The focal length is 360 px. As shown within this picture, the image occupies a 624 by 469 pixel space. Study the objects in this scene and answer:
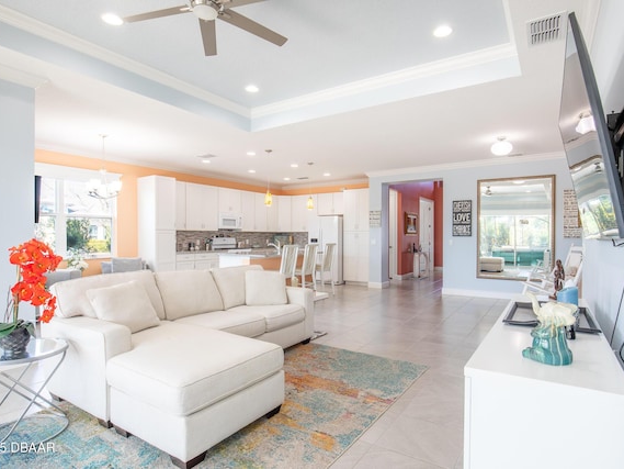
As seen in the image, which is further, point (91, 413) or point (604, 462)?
point (91, 413)

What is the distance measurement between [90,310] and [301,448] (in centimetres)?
174

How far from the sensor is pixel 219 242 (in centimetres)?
823

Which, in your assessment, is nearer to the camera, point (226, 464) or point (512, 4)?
point (226, 464)

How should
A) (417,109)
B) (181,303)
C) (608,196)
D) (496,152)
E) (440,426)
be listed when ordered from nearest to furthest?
(608,196), (440,426), (181,303), (417,109), (496,152)

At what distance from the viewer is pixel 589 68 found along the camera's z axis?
1.24m

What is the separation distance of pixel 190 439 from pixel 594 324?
2095 mm

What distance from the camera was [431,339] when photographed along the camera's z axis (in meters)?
4.03

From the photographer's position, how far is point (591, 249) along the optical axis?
8.48 feet

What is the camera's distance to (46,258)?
213cm

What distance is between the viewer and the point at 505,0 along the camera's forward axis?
225 cm

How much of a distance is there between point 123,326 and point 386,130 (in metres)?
3.73

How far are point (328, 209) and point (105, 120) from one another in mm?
5677

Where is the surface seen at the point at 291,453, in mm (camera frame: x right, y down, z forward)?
(-112, 1183, 1974)

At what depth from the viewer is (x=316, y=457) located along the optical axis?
1.94 meters

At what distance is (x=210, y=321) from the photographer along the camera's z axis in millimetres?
3089

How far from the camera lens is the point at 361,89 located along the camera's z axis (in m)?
3.86

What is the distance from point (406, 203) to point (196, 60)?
7.32 meters

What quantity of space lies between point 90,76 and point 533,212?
21.8 ft

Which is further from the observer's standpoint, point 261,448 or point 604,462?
point 261,448

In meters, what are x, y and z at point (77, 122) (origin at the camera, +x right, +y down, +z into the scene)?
(-2.87, -1.37, 4.49)

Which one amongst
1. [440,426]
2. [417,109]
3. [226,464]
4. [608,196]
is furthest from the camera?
[417,109]

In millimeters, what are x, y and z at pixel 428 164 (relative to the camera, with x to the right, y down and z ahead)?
(2240, -1352, 6969)
